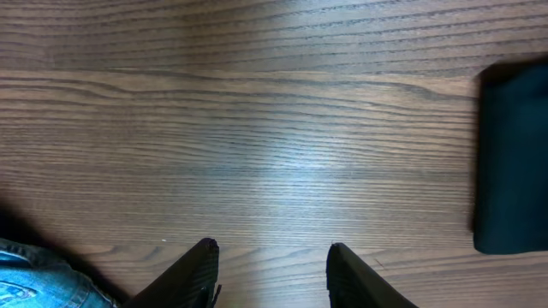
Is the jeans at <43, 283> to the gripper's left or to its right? left
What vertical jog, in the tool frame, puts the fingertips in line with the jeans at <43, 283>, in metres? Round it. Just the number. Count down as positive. 0.12
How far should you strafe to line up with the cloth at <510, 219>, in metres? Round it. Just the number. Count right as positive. 0.20
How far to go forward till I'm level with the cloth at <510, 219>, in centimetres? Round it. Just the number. 12
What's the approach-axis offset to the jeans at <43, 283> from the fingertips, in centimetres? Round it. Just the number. 9
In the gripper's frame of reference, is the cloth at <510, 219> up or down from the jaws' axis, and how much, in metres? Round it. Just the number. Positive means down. 0.08
